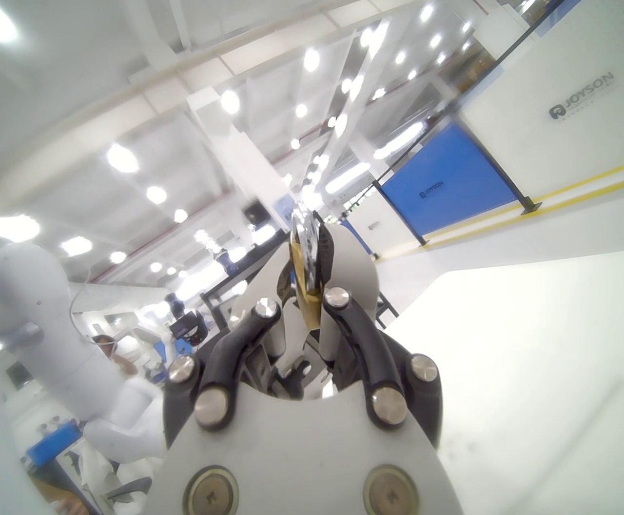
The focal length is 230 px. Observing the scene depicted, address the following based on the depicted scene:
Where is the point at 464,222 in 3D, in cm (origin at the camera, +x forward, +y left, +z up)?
(277.1, -189.5, 29.4)

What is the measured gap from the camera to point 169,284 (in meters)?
5.916

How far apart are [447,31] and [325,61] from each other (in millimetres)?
2669

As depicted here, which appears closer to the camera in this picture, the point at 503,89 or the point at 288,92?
the point at 503,89

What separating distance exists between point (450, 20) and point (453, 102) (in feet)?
11.276

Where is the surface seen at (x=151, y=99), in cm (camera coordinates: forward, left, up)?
(212.6, 147.5, 139.5)

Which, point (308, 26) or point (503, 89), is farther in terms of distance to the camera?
point (308, 26)

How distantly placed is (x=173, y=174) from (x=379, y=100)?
4179 mm

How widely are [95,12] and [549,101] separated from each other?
134.76 inches

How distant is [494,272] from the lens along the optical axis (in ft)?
1.733

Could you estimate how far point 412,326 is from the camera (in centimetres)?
57.8

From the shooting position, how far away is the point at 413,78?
470.8 centimetres

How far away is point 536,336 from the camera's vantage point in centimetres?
31.8

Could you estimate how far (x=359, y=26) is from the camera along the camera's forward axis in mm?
2741

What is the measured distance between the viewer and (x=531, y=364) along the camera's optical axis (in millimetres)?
290

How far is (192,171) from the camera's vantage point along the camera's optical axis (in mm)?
3626

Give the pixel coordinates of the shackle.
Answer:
(304,228)
